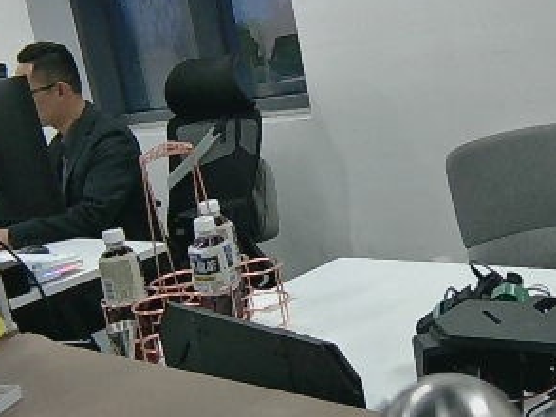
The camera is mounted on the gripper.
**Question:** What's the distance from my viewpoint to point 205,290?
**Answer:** 129 centimetres

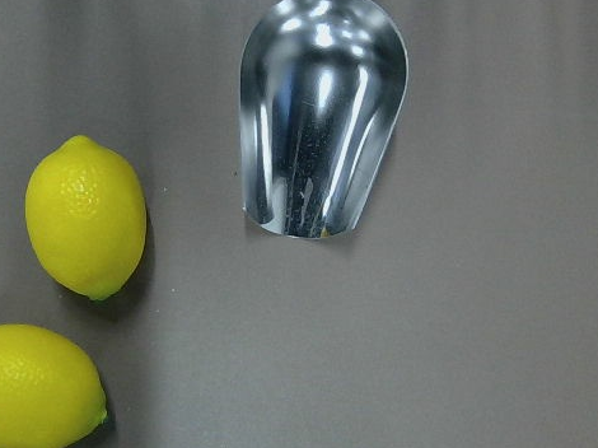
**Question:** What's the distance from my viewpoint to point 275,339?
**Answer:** 38 centimetres

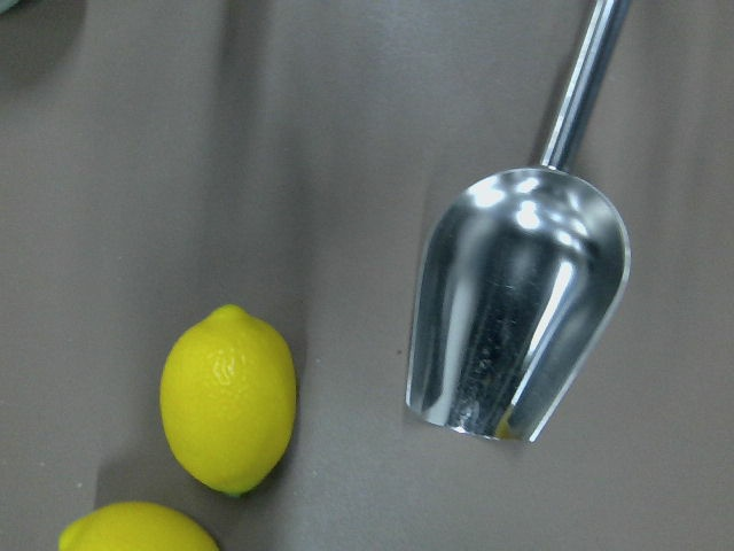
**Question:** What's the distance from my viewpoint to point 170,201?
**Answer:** 30 centimetres

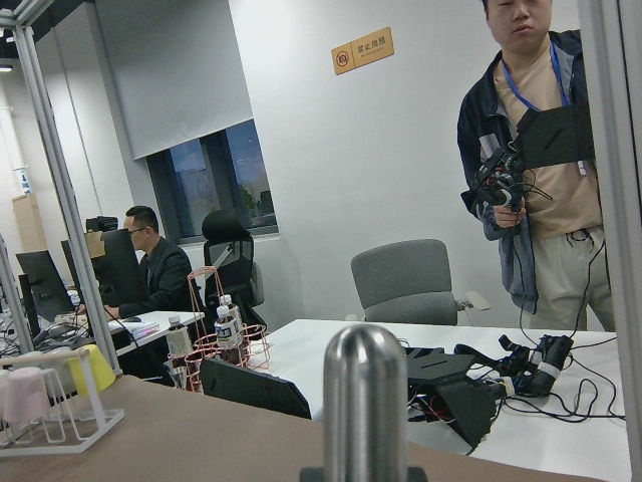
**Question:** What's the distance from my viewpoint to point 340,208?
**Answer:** 299 centimetres

